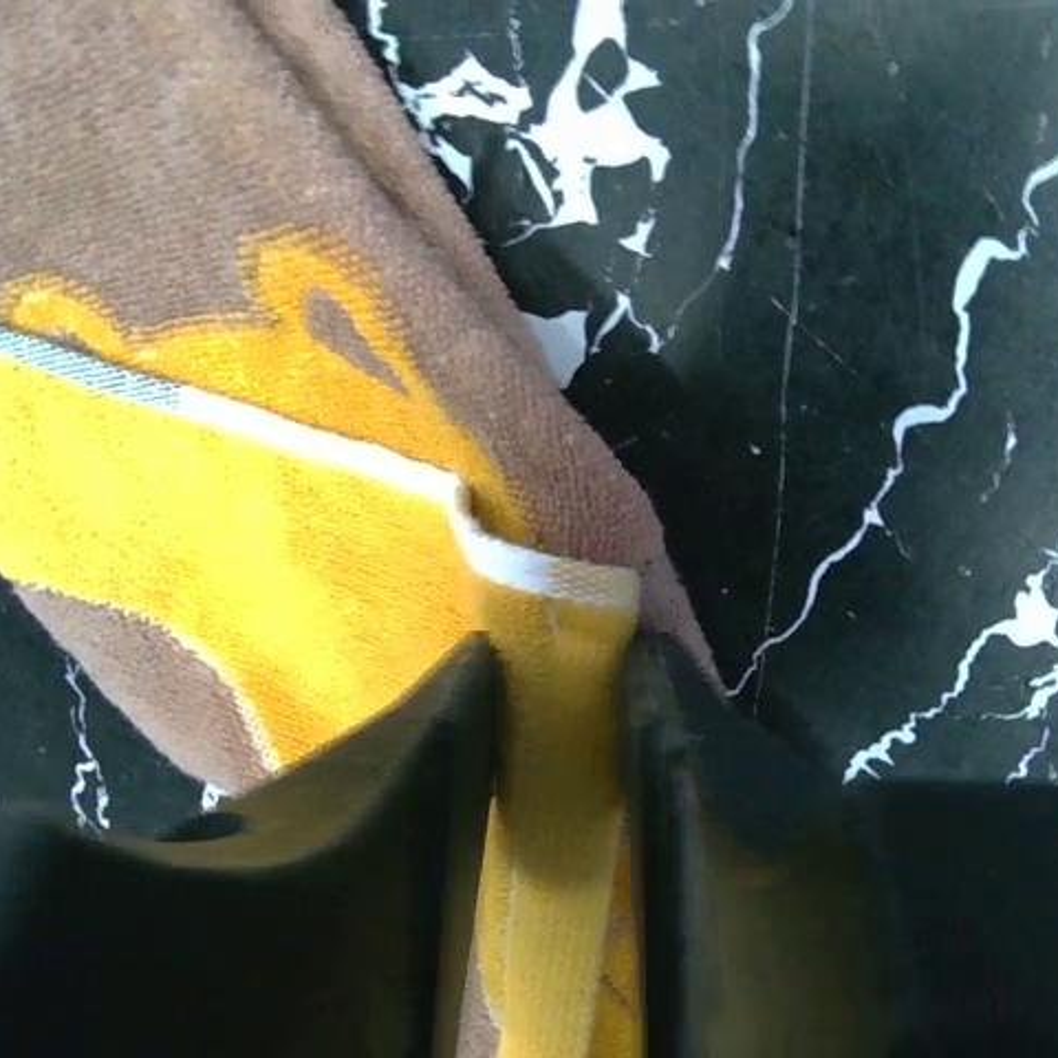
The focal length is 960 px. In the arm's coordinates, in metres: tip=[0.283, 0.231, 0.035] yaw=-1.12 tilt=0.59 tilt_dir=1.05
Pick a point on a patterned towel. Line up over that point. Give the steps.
Patterned towel: pixel (84, 236)
Spot straight below the gripper: (561, 648)
Gap right in the picture ≈ -0.091 m
Gap up in the picture ≈ 0.057 m
Picture right, in the arm's axes = (cos(yaw), sin(yaw)) = (cos(-1.12), sin(-1.12)) = (0.436, -0.900)
Picture up, in the arm's axes = (-sin(yaw), cos(yaw)) = (0.900, 0.436)
Move = gap right · picture right + gap up · picture up = -0.091 · (0.436, -0.900) + 0.057 · (0.900, 0.436) = (0.012, 0.107) m
Goal = tip + move = (0.283, 0.231) + (0.012, 0.107) = (0.295, 0.338) m
Distance to move = √(0.012² + 0.107²) = 0.108 m
Lined up to begin with (within 0.02 m)? 0.108 ≥ 0.02, so no
